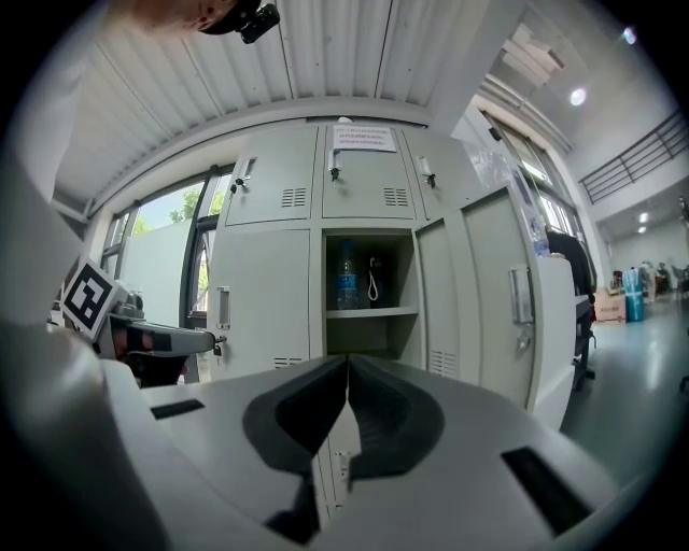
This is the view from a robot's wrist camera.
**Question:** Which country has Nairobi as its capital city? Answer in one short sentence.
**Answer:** Nairobi is the capital city of Kenya.

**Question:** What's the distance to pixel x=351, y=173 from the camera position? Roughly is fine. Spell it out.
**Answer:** Forty-four centimetres.

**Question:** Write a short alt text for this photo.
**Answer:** A wide-angle view from a gripper facing a bank of pale metal lockers in a bright indoor space.

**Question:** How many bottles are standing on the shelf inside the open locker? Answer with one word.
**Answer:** One

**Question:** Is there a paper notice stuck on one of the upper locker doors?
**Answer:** Yes, there is.

